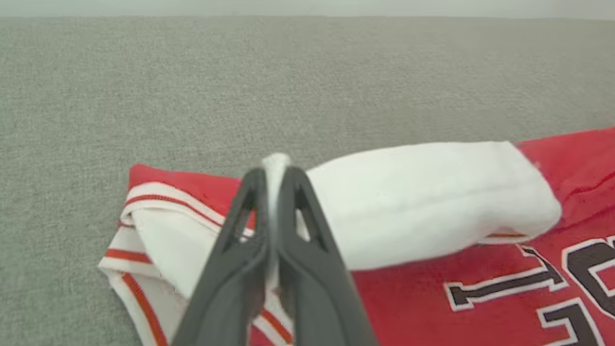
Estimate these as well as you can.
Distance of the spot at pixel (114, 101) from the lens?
approx. 26.0 cm
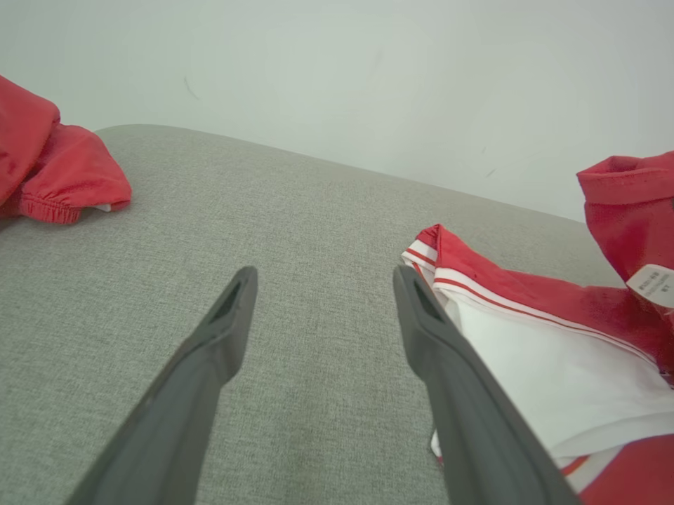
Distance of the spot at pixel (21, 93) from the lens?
approx. 23.5 cm
